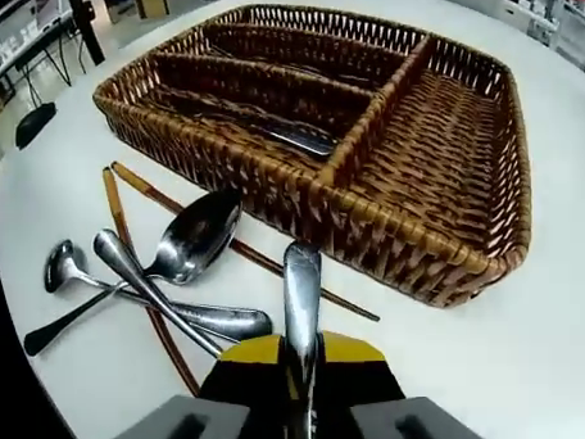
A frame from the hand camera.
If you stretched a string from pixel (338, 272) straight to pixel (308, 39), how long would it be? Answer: 9 in
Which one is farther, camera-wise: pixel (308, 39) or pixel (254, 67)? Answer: Pixel (308, 39)
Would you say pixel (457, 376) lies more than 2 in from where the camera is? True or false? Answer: True
